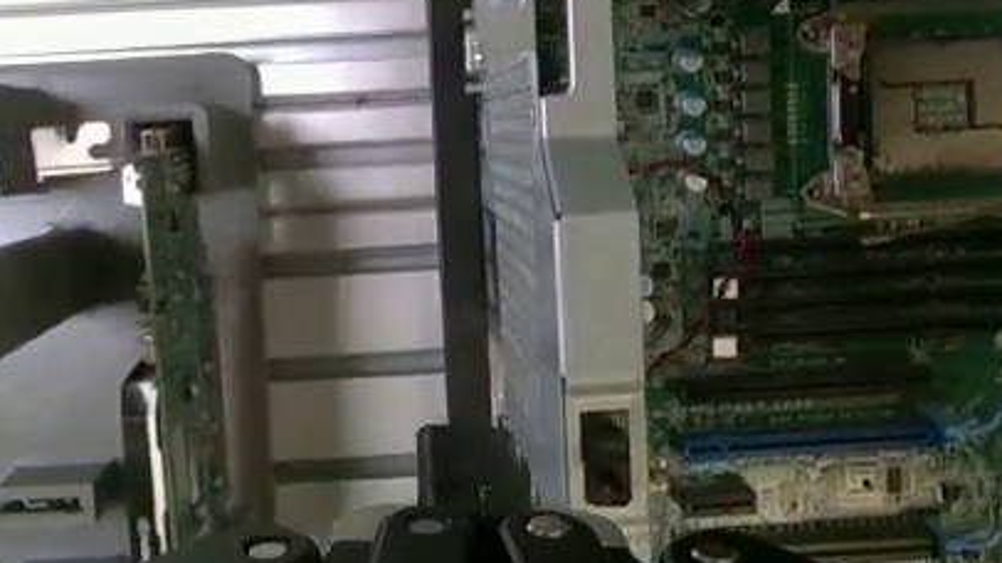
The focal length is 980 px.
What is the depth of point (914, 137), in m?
0.341
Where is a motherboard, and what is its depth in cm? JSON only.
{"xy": [899, 58], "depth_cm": 34.0}
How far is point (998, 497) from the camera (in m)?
0.349
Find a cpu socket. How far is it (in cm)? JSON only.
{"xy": [944, 129], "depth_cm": 34.1}
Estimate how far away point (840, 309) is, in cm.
34.4
